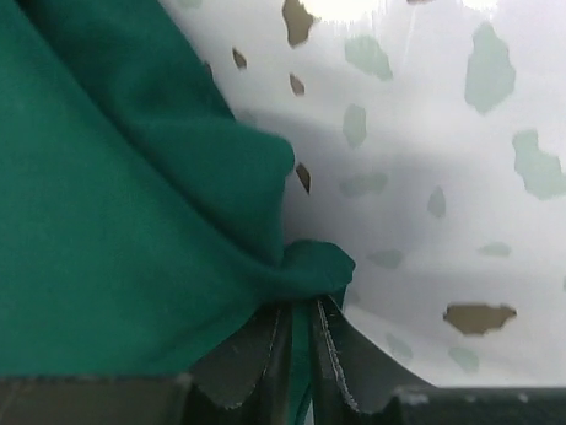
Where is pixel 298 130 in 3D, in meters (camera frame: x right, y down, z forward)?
(0.005, -0.024, 0.142)

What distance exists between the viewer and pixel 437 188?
12.8cm

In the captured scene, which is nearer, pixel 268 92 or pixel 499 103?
pixel 499 103

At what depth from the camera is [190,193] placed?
0.122m

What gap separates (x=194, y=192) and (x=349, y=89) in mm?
50

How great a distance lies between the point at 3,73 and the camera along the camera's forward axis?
107 millimetres

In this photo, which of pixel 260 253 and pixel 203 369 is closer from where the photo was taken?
pixel 203 369

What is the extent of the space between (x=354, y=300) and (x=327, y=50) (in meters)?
0.075

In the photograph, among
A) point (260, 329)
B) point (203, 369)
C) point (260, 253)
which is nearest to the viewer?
point (203, 369)

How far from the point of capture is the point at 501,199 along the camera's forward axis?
0.121 m

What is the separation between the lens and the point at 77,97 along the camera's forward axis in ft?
0.380

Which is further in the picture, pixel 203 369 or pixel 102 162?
pixel 102 162

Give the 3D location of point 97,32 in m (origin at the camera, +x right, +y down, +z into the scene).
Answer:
(-0.049, -0.047, 0.132)

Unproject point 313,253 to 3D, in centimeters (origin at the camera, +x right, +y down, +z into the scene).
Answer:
(0.9, 1.2, 14.2)

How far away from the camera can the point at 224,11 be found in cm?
14.1

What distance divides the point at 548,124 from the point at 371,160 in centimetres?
4.5

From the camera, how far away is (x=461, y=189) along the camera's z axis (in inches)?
4.94

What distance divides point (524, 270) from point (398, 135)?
0.049 meters

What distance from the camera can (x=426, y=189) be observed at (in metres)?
0.130

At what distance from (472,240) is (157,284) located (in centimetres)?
8.3

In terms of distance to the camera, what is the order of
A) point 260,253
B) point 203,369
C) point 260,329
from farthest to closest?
point 260,253 → point 260,329 → point 203,369

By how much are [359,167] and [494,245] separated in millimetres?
42

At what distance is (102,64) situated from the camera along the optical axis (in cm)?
13.0
